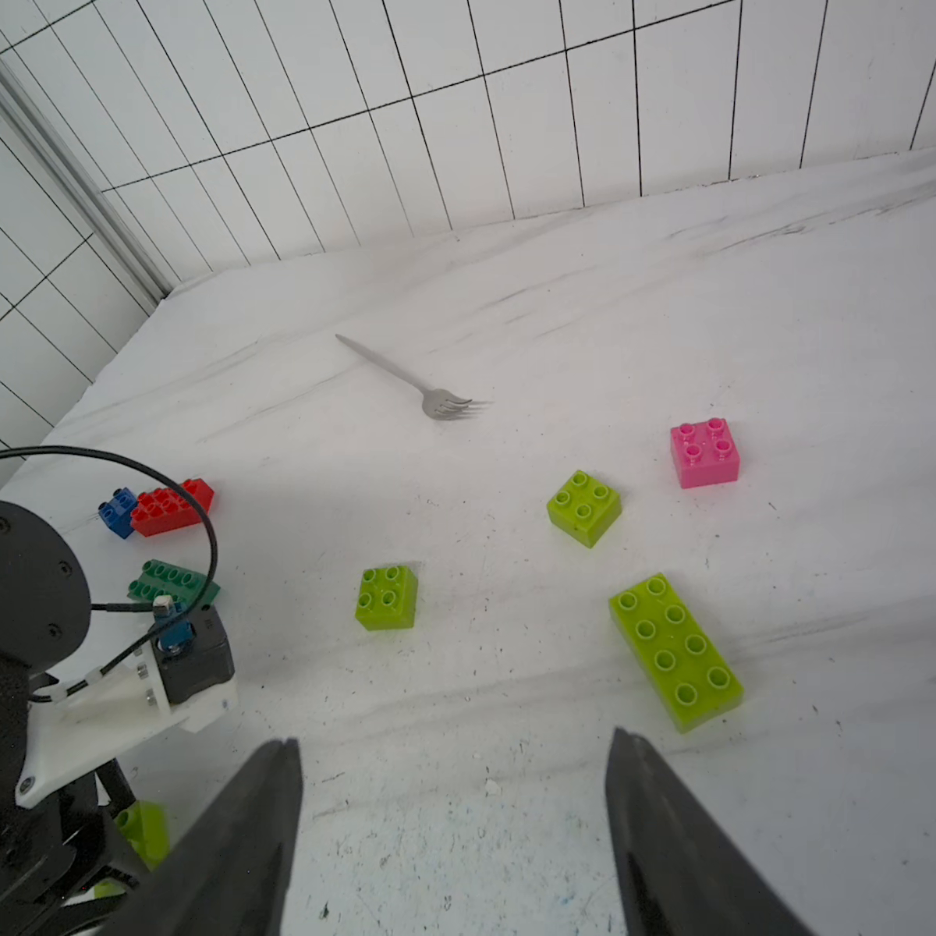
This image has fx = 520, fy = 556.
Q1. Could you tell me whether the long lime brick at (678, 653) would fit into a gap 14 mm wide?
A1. no

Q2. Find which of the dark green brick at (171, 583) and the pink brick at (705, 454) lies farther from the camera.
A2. The dark green brick is further away.

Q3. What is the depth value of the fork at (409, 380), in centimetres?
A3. 47.3 cm, roughly.

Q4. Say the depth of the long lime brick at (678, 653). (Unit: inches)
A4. Looks like 9.9 in.

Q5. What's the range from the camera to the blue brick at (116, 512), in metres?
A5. Maybe 0.463 m.

